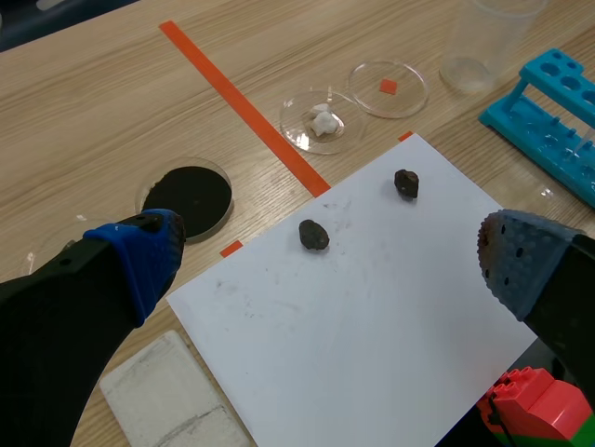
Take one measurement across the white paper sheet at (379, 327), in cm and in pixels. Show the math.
Actual size ≈ 21.1 cm
Opposite edges: (302, 209), (447, 431)
Size in pixels = √((447 − 302)² + (431 − 209)²) = 265 px
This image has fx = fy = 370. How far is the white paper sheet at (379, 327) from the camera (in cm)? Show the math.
Distance from the camera = focal length × actual size ÷ size in pixels = 370 × 21.1 ÷ 265 = 29.5 cm
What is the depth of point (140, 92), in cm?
41.1
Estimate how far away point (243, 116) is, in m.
0.397
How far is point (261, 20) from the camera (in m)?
0.479
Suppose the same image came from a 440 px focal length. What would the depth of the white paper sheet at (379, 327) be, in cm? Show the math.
Distance from the camera = focal length × actual size ÷ size in pixels = 440 × 21.1 ÷ 265 = 35.0 cm
